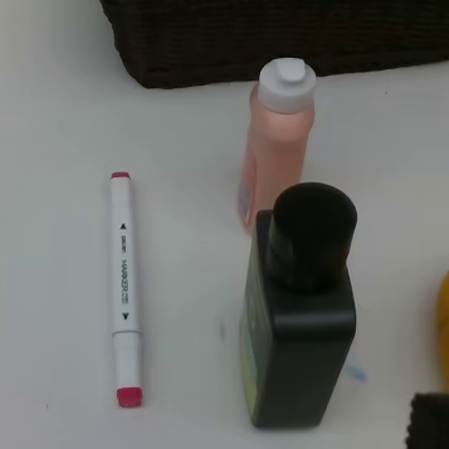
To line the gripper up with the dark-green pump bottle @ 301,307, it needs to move 6.2 cm right.
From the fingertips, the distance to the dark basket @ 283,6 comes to 39.5 cm.
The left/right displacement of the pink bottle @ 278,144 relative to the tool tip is 6.9 cm right.
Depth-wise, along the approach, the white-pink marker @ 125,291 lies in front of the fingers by 26.8 cm.
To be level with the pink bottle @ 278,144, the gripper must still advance 27.5 cm.
